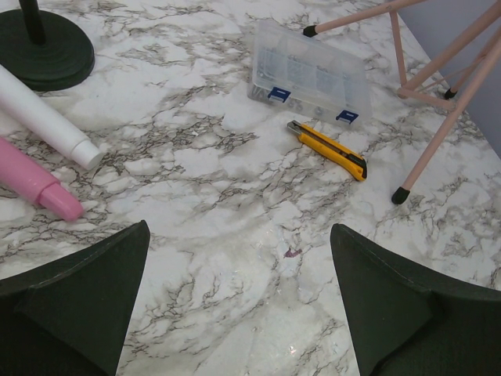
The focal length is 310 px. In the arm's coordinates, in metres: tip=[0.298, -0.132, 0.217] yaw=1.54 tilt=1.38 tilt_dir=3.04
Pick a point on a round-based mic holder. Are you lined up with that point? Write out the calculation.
Round-based mic holder: at (45, 50)
Spot straight below the gripper: (178, 296)
Offset right in the image ≈ -0.188 m
Offset up in the image ≈ 0.259 m
Image right, in the arm's axes = (cos(yaw), sin(yaw)) = (cos(1.54), sin(1.54)) = (0.031, 1.000)
Image up, in the arm's axes = (-sin(yaw), cos(yaw)) = (-1.000, 0.031)
Move = offset right · image right + offset up · image up = -0.188 · (0.031, 1.000) + 0.259 · (-1.000, 0.031) = (-0.265, -0.180) m
New position = tip + move = (0.298, -0.132) + (-0.265, -0.180) = (0.033, -0.312) m
Distance to move = √((-0.265)² + (-0.180)²) = 0.320 m
Lined up (within 0.02 m)? 0.320 ≥ 0.02, so no
